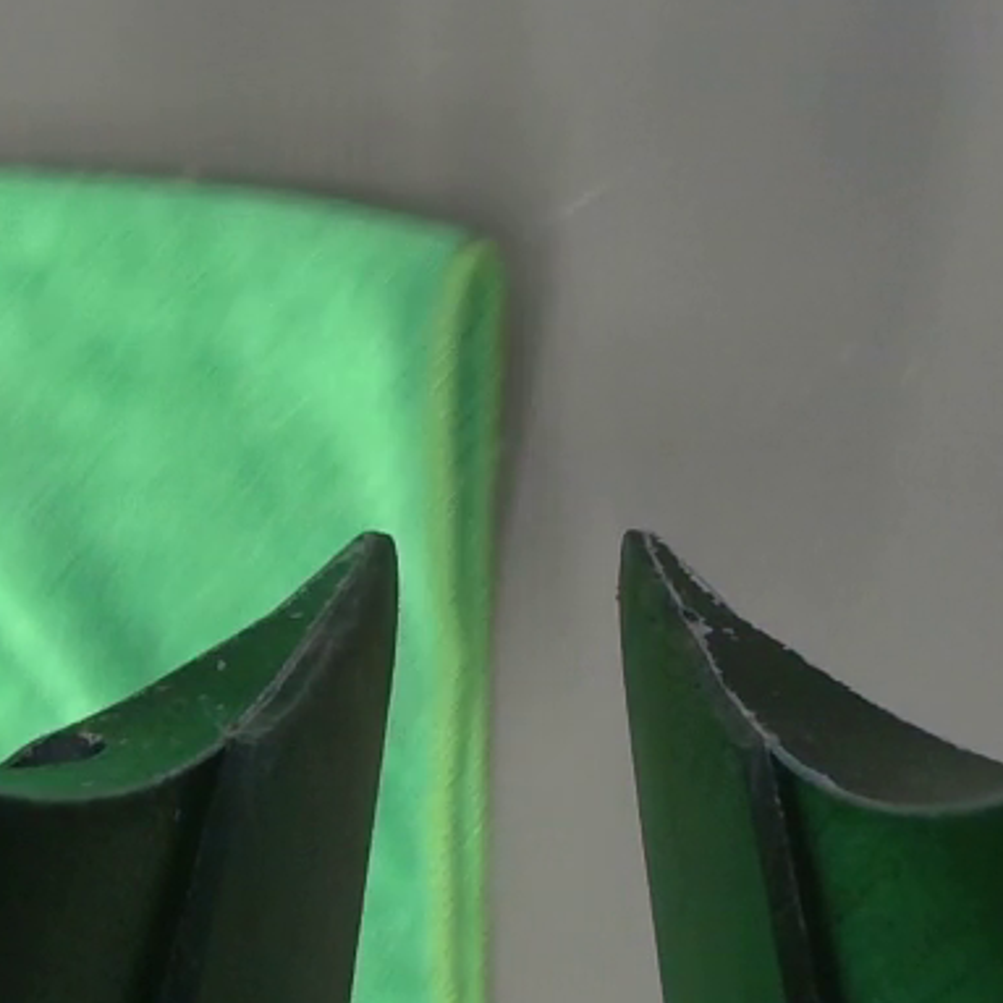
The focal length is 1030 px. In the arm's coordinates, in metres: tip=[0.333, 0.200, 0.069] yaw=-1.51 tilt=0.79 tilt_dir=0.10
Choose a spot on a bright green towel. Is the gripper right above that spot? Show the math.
Bright green towel: pixel (35, 433)
Where the gripper would land: (521, 495)
Gap right in the image ≈ -0.095 m
Gap up in the image ≈ 0.012 m
Image right, in the arm's axes = (cos(yaw), sin(yaw)) = (cos(-1.51), sin(-1.51)) = (0.061, -0.998)
Image up, in the arm's axes = (-sin(yaw), cos(yaw)) = (0.998, 0.061)
Move = gap right × image right + gap up × image up = -0.095 × (0.061, -0.998) + 0.012 × (0.998, 0.061) = (0.006, 0.096) m
New position = tip + move = (0.333, 0.200) + (0.006, 0.096) = (0.339, 0.296) m
Length of the move = √(0.006² + 0.096²) = 0.096 m
Lined up (within 0.02 m)? 0.096 ≥ 0.02, so no
